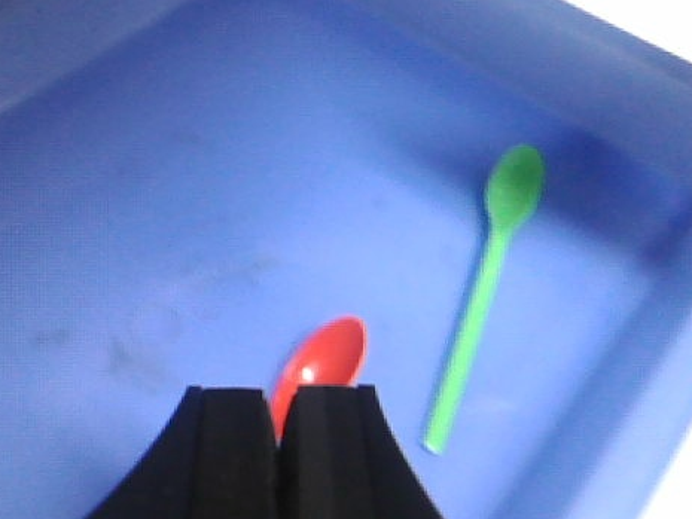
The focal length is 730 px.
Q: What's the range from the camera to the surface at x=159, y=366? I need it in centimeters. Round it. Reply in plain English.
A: The z-distance from the camera to the surface at x=159, y=366 is 21 centimeters.
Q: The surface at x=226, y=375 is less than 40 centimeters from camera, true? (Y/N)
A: Y
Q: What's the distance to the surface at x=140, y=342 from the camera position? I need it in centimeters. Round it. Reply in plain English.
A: The surface at x=140, y=342 sits 22 centimeters from the camera.
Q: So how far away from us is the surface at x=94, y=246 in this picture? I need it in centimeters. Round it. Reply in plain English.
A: The surface at x=94, y=246 appears at a camera distance of 24 centimeters.
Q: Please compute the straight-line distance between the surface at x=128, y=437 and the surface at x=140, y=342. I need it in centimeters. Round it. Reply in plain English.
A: The direct distance between the surface at x=128, y=437 and the surface at x=140, y=342 works out to 3 centimeters.
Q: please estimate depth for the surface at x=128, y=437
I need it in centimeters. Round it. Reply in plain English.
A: The surface at x=128, y=437 has a depth from the camera of 20 centimeters.
